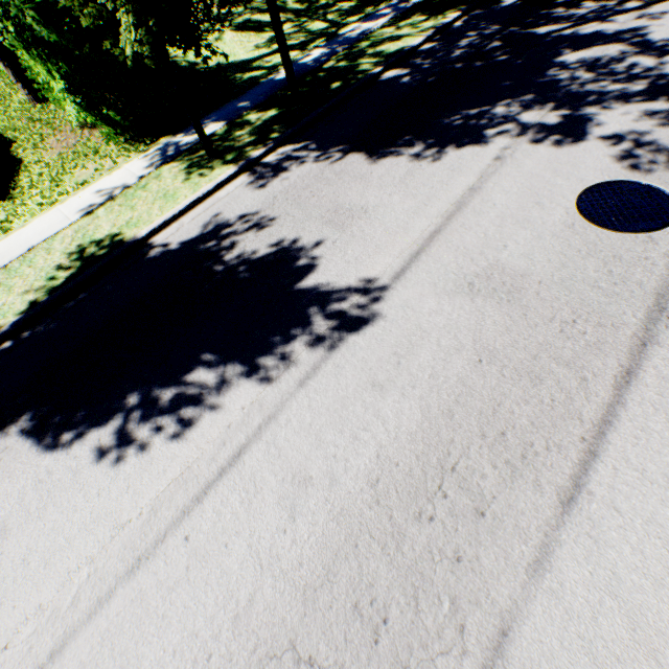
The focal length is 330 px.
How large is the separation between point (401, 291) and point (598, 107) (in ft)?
17.2

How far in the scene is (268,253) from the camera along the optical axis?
5.46 meters

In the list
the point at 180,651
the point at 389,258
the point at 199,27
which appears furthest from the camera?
the point at 199,27

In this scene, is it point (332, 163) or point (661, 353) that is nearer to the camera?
point (661, 353)

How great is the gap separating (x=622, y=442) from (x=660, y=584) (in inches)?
41.1

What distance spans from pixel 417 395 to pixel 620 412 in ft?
6.08

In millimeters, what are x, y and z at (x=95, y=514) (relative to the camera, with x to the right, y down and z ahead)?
(-2572, 1941, 3602)

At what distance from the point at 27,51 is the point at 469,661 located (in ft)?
51.5

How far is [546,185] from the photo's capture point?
16.5 ft

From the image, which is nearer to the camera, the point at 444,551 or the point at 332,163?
the point at 444,551

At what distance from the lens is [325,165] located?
664cm

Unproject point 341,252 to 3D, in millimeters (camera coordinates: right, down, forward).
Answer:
(104, -1257, 5125)

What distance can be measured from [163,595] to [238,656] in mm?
889

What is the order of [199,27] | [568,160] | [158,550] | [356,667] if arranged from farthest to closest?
[199,27]
[568,160]
[158,550]
[356,667]

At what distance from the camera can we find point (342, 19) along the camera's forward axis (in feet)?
38.7

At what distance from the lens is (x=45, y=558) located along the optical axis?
11.3 ft

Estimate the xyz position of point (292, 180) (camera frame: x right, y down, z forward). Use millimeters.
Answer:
(-834, -3036, 6586)

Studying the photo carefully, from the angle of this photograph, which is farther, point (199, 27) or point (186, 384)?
point (199, 27)

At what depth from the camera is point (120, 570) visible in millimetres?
3244

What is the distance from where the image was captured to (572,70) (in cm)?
673

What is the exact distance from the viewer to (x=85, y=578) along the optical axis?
10.7ft

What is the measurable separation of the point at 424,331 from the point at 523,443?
5.07 feet

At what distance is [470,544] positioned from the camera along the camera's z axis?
111 inches
